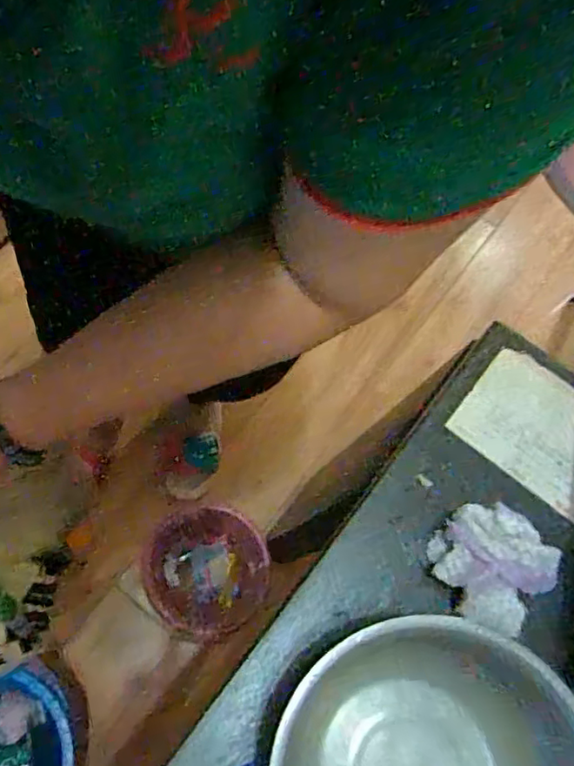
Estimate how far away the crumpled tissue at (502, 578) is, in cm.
45.3
